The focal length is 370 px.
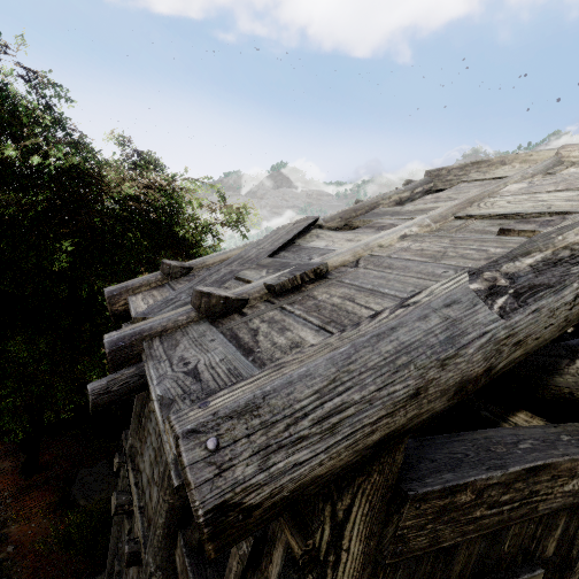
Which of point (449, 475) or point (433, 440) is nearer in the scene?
point (449, 475)

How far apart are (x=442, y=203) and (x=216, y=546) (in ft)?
16.3

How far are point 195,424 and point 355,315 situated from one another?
1.58 m

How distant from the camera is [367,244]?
4.09 m

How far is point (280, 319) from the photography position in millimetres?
2957

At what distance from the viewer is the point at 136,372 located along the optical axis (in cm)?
279

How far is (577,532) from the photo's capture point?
9.12ft

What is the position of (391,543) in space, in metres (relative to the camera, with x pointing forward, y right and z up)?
(1.68, 0.48, -1.22)

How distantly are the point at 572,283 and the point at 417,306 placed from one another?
82 cm

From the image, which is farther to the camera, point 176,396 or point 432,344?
point 176,396

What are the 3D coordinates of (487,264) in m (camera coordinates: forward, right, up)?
(2.15, 1.14, 0.13)

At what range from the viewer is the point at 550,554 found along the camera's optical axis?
2.67 meters

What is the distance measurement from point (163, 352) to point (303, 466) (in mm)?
1854

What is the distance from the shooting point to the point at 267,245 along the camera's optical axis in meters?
5.39

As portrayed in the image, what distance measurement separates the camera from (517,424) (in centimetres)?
321

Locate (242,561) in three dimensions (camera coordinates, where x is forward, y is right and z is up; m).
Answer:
(2.22, -0.30, -1.74)

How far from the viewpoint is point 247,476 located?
1.23 meters

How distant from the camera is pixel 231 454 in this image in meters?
1.25

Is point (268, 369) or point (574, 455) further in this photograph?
point (574, 455)

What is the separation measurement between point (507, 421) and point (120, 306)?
497 centimetres

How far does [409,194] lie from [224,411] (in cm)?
681

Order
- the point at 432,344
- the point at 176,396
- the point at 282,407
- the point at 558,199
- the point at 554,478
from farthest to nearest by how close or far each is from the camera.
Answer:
the point at 558,199
the point at 554,478
the point at 176,396
the point at 432,344
the point at 282,407

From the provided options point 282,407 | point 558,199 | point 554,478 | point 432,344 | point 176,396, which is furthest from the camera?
point 558,199
